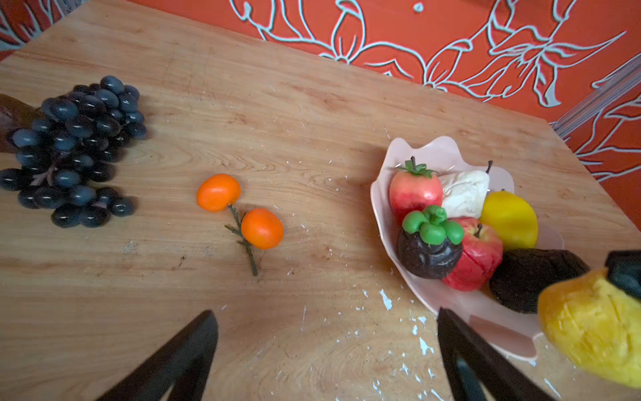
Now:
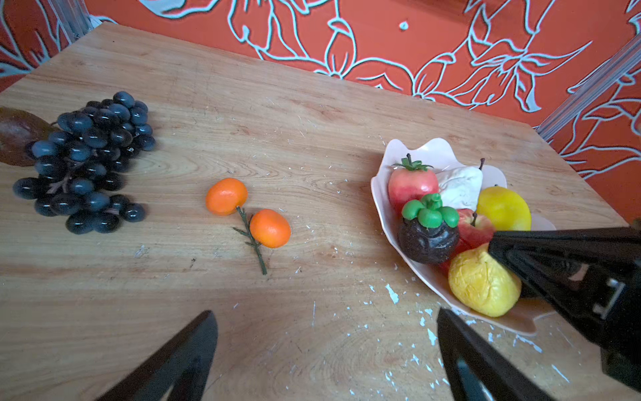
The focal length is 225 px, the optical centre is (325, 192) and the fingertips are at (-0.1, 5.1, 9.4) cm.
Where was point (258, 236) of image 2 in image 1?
[249, 237]
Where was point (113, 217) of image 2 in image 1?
[99, 211]
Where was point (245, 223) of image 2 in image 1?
[237, 222]
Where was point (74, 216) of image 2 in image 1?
[59, 209]
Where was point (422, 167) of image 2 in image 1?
[426, 172]
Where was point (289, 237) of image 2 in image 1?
[282, 237]
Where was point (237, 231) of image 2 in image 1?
[229, 229]
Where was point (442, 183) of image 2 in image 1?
[446, 189]
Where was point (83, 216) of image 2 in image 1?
[69, 209]
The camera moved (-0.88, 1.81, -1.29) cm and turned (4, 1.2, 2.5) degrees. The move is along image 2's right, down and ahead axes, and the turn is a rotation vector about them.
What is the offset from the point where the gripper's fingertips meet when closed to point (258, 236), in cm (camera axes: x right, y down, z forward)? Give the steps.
Same point in image 1: (249, 237)
Lens distortion: small
Corrected for the turn = (249, 237) rotated by (-4, -1.2, -2.5) degrees = (245, 257)
Shift in y = 257 - 236 = 21 px
Pixels from centre = 257 - 192 = 65 px
Depth = (focal length * move down - pixels from centre * move ahead) / shift = (225 * 1.81 - 65 * (-1.29)) / 21 = (407.25 - (-83.85)) / 21 = 491.1 / 21 = 23.4 cm
Right of the camera ~ -7.0 cm
Down from the camera ~ 4.2 cm
Offset = (right, down, depth) - fingertips = (-7.0, 4.2, 23.4) - (-0.1, 5.1, 9.4) = (-6.9, -0.9, 14.0) cm
Between the fingers? no
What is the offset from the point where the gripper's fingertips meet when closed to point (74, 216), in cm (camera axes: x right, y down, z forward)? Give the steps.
Same point in image 1: (59, 209)
Lens distortion: small
Corrected for the turn = (59, 209) rotated by (-4, -1.2, -2.5) degrees = (46, 238)
Shift in x = 46 - 74 = -28 px
Pixels from centre = 46 - 325 = -279 px
Depth = (focal length * move right - pixels from centre * move ahead) / shift = (225 * (-0.88) - (-279) * (-1.29)) / (-28) = (-198 - 359.91) / (-28) = -557.91 / (-28) = 19.9 cm
Right of the camera ~ -22.4 cm
Down from the camera ~ 2.0 cm
Offset = (right, down, depth) - fingertips = (-22.4, 2.0, 19.9) - (-0.1, 5.1, 9.4) = (-22.3, -3.1, 10.5) cm
Between the fingers? no
